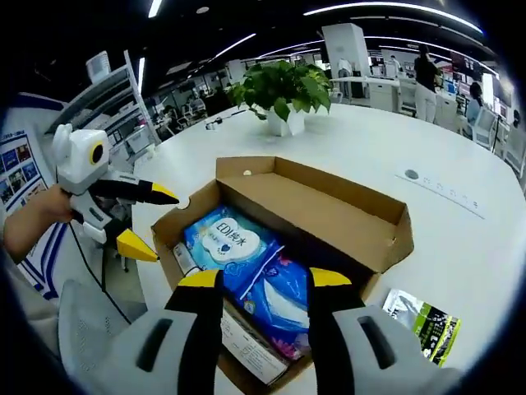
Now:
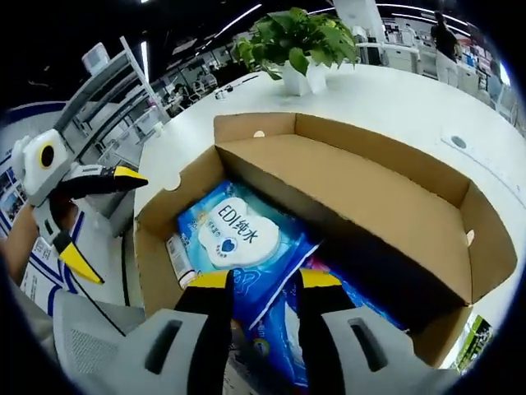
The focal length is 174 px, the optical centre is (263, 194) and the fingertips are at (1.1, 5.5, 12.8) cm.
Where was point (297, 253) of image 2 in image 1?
[270, 250]
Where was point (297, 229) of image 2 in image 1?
[271, 236]
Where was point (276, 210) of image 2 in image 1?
[257, 225]
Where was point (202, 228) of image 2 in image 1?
[205, 237]
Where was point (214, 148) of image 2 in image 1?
[215, 181]
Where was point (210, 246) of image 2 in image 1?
[212, 248]
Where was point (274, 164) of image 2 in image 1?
[259, 195]
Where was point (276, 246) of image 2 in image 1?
[258, 248]
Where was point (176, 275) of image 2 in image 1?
[182, 271]
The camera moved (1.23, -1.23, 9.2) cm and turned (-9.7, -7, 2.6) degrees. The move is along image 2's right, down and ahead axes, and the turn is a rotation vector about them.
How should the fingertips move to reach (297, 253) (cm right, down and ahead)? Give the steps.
In image 1: (270, 250)
Lens distortion: small
Without the rotation = (270, 250) rotated by (9.7, 7, -2.6) degrees = (293, 219)
Parallax in y = 219 - 253 = -34 px
Pixels from centre = 219 - 194 = 25 px
Depth = (focal length · move down - pixels from centre · move ahead) / parallax = (174 · (-1.23) - 25 · 9.2) / (-34) = (-214.02 - 230) / (-34) = -444.02 / (-34) = 13.1 cm
Right of the camera ≈ 2.7 cm
Down from the camera ≈ 4.7 cm
Offset = (right, down, depth) - fingertips = (2.7, 4.7, 13.1) - (1.1, 5.5, 12.8) = (1.6, -0.8, 0.3) cm
Between the fingers? yes
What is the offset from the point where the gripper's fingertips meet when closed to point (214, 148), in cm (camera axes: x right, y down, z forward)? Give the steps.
In image 1: (215, 181)
Lens distortion: small
Without the rotation = (215, 181) rotated by (9.7, 7, -2.6) degrees = (235, 153)
Parallax in x = 235 - 214 = 21 px
Pixels from centre = 235 - 263 = -28 px
Depth = (focal length · move right - pixels from centre · move ahead) / parallax = (174 · 1.23 - (-28) · 9.2) / 21 = (214.02 - (-257.6)) / 21 = 471.62 / 21 = 22.5 cm
Right of the camera ≈ -6.8 cm
Down from the camera ≈ -6.3 cm
Offset = (right, down, depth) - fingertips = (-6.8, -6.3, 22.5) - (1.1, 5.5, 12.8) = (-7.9, -11.8, 9.7) cm
Between the fingers? no
